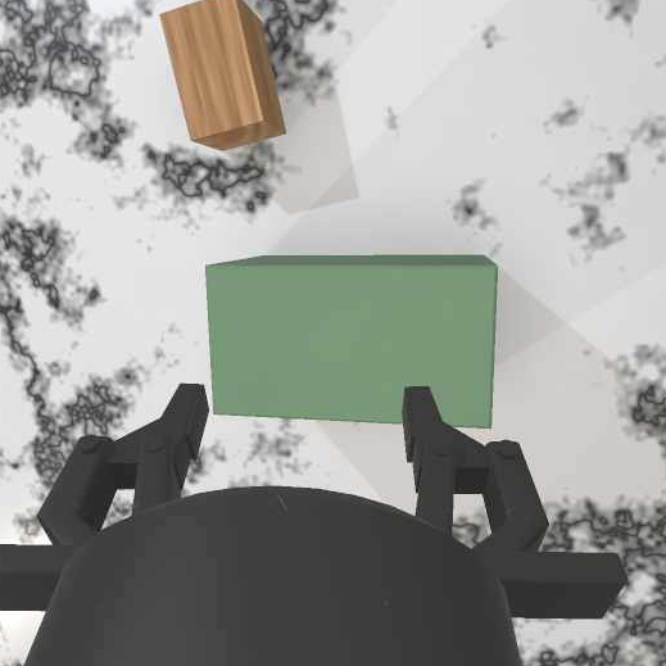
Measured from the camera, the block at (352,336) is 19.5 cm away.
In this image, the depth of the surface at (286,99) is roughly 25.2 cm.
The surface at (563,335) sits 24.8 cm from the camera.
